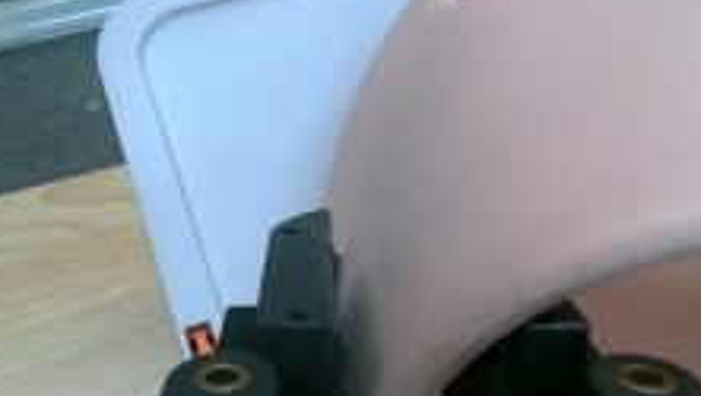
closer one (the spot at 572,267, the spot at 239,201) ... The spot at 572,267.
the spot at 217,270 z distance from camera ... 13.9 centimeters.
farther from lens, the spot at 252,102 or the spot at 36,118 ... The spot at 36,118.
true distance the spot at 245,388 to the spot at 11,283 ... 27.5 centimeters.
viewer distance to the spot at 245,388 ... 7.0 centimeters.
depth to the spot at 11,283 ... 30.4 centimeters.
